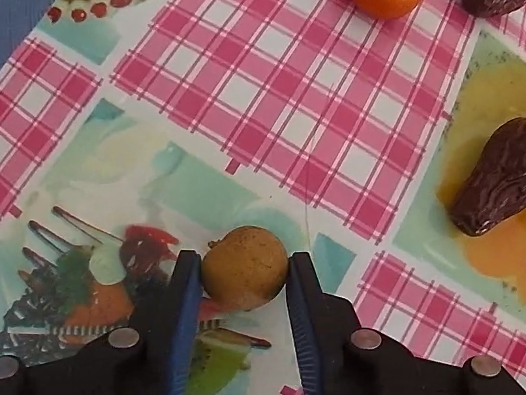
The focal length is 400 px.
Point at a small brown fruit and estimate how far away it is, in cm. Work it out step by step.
Location: (245, 267)
Edge pixels: (211, 296), (280, 242)
Size in the image = sqrt((280 - 211)^2 + (296 - 242)^2) = 88 px
True size: about 2.6 cm
Depth = focal length * true size / size in the image = 400 * 2.6 / 88 = 11.8 cm
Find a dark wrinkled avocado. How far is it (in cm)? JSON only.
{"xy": [517, 170], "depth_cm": 12.1}
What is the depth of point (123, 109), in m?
0.147
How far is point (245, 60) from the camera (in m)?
0.152
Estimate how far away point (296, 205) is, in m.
0.141
